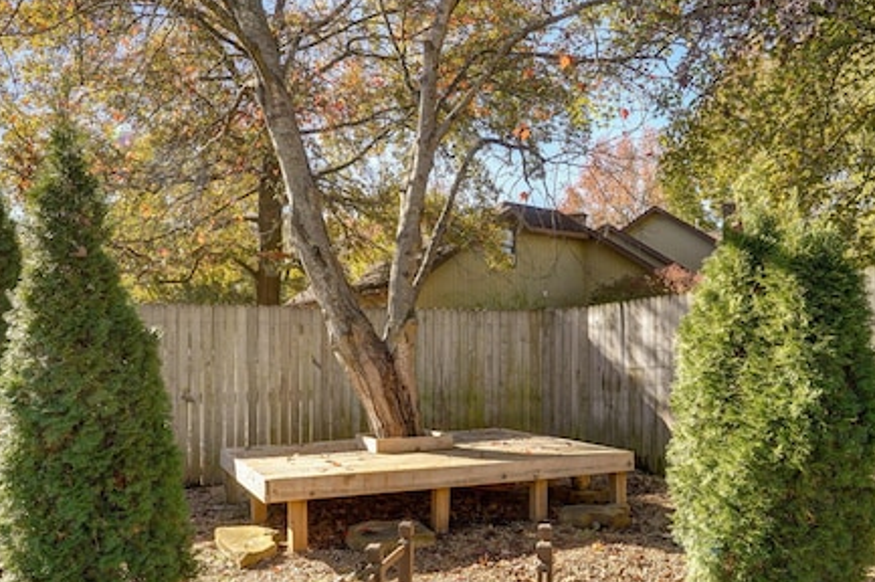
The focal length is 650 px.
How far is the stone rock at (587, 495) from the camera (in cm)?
593.9
